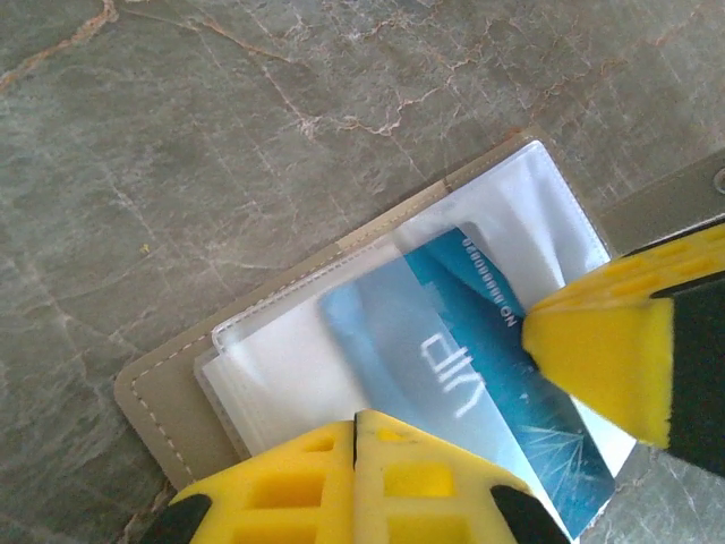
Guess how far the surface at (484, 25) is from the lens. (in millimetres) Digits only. 173
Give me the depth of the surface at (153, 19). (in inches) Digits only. 4.2
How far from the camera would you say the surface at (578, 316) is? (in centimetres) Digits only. 10.6
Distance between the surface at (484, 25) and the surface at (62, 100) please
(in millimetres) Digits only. 150
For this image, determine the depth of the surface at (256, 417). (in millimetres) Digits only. 94
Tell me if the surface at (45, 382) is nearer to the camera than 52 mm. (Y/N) N
